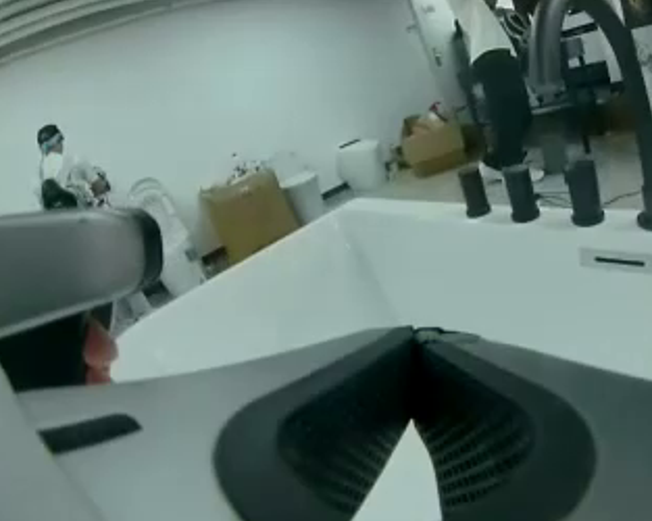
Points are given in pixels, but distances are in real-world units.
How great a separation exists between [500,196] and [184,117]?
114.51 inches

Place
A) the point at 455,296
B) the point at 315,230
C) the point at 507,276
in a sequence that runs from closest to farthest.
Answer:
the point at 507,276 < the point at 455,296 < the point at 315,230

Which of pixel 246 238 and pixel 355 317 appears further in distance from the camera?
pixel 246 238

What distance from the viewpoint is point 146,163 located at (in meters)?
2.827

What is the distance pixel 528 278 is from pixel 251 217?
2.285 m

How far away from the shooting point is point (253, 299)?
0.835 metres

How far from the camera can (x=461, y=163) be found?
102.00 inches

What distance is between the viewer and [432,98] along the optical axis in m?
4.014

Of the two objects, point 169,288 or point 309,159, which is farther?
point 309,159

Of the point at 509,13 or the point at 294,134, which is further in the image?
the point at 294,134

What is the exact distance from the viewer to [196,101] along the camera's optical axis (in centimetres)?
285.5

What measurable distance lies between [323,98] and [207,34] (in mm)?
1457

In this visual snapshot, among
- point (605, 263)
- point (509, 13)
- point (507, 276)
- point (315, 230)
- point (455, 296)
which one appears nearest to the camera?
point (605, 263)

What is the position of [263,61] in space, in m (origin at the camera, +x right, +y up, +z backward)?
(-0.775, 2.061, -3.000)

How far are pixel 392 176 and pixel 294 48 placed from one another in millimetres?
1858

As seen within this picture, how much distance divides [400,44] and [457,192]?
9.461 feet

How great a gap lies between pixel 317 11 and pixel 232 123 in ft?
5.760

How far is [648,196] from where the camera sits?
9.74 inches

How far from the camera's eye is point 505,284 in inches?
20.06

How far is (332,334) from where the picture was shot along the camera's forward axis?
90.0 cm

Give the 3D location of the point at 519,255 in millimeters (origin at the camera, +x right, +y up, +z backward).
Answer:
(306, -4, -448)

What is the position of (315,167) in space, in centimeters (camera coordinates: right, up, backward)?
(-14.2, 103.0, -350.1)

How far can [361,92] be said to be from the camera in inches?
139.12
